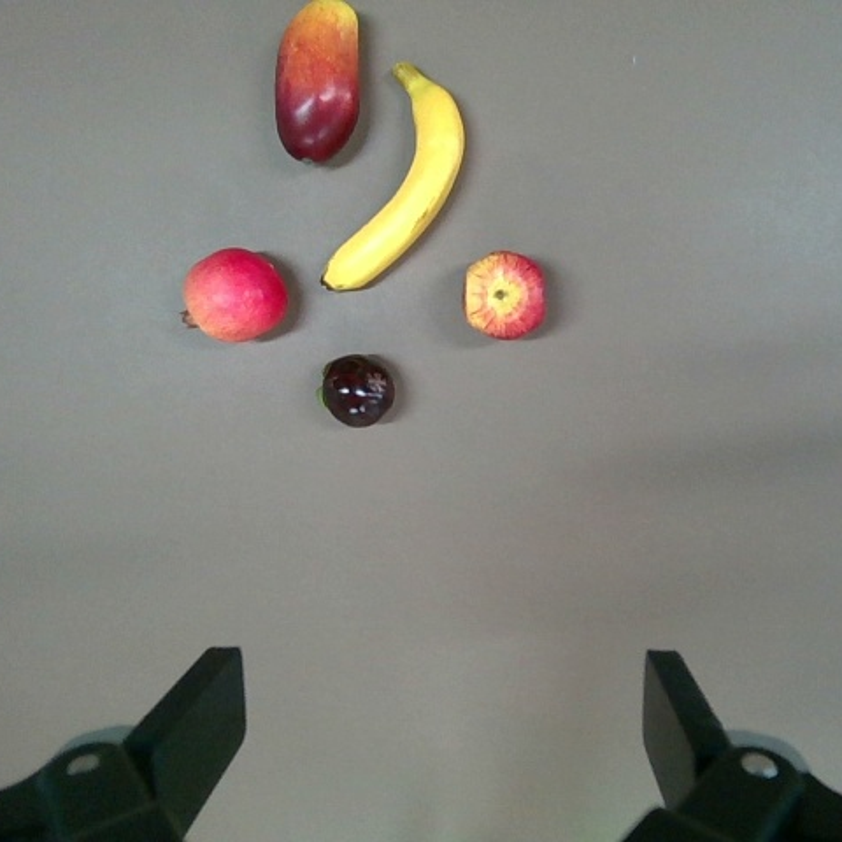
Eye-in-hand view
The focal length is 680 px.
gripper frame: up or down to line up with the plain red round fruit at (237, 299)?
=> Up.
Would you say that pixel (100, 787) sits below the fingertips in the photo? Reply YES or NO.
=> YES.
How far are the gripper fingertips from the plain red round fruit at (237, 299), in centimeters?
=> 44.3 cm.
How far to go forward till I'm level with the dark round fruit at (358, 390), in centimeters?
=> 39.7 cm.
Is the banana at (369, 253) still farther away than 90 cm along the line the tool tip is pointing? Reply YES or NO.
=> NO.
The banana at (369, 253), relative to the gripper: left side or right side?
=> Left.
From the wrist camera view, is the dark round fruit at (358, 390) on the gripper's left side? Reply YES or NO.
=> YES.
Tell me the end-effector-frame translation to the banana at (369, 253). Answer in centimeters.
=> Left by 8.5 cm, up by 16.9 cm and forward by 40.3 cm.
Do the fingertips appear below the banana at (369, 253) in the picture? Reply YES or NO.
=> YES.
